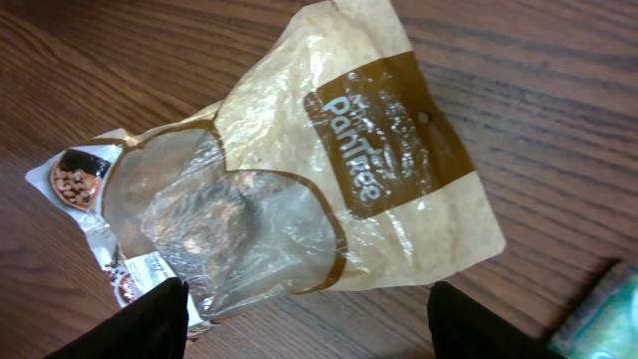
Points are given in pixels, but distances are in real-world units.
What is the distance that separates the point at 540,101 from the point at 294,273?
149 mm

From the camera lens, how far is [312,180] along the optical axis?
6.50 inches

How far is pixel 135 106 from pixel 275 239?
0.137 meters

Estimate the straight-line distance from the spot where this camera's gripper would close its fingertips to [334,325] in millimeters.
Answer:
109

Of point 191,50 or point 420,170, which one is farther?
point 191,50

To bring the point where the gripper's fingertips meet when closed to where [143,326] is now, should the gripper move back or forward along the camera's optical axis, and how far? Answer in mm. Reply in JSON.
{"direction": "back", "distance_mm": 24}

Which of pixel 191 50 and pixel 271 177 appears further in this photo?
pixel 191 50

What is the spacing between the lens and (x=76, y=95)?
23.0cm

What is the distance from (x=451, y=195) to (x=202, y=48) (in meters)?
0.169

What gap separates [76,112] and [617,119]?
0.323 meters

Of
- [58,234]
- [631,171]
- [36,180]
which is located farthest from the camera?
[58,234]

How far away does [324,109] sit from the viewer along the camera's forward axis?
0.161 meters

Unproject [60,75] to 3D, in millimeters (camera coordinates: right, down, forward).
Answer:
(-186, -75, 233)

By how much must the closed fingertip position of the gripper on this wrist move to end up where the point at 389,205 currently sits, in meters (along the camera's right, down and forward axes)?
(0.036, -0.021, 0.064)

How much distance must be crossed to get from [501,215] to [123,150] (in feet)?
0.690

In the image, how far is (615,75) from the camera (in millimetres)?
145

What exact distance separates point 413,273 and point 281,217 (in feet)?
0.242

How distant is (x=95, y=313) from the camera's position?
0.792 feet

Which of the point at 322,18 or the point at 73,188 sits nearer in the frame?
the point at 322,18

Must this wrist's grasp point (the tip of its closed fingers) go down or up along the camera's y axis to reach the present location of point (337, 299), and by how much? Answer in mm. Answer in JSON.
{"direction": "down", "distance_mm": 36}

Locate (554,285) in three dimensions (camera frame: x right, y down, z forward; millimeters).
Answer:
(117, 53, 157)

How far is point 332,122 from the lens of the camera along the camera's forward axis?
6.31 inches

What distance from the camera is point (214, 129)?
0.542 ft

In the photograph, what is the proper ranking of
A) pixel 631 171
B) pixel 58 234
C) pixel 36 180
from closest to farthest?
pixel 631 171 → pixel 36 180 → pixel 58 234

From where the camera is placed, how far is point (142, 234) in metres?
0.185

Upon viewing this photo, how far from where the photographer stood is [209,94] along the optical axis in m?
0.202

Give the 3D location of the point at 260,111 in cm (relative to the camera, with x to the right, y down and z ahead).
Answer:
(-2.8, -3.4, 16.3)
